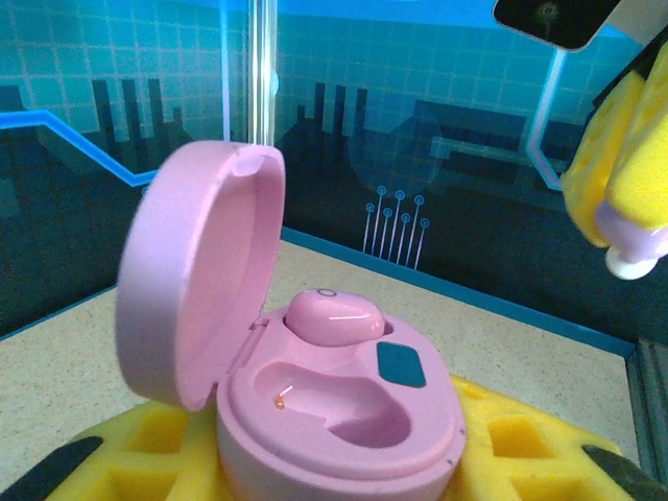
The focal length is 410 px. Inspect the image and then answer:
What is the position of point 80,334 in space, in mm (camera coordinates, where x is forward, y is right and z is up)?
(525, -330, -111)

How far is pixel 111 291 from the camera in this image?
2.017ft

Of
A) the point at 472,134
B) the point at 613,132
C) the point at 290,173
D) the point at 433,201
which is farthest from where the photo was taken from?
the point at 290,173

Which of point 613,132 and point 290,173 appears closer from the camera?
point 613,132

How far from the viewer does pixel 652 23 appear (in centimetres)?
14.7

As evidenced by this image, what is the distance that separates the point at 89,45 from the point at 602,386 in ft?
2.62

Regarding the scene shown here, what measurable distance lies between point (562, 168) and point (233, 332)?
2.099 feet

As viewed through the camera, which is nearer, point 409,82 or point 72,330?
point 72,330

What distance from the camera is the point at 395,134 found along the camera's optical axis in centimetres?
70.3

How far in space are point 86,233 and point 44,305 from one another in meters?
0.12

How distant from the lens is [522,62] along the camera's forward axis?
571 mm

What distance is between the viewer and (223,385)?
0.06 meters

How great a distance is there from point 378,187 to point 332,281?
0.20m

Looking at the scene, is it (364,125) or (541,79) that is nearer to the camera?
(541,79)

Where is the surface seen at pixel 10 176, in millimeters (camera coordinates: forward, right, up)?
(487, -392, 88)

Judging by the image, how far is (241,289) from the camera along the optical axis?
0.09m

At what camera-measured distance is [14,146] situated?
1.580ft

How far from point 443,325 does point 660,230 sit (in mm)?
524

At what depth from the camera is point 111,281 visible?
2.140ft

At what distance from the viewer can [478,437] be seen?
2.38 inches

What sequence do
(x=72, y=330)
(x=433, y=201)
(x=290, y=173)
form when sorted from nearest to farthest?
(x=72, y=330) < (x=433, y=201) < (x=290, y=173)

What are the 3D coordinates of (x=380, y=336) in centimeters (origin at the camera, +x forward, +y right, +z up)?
(8.4, 1.0, -1.8)

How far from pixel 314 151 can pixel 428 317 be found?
15.29 inches
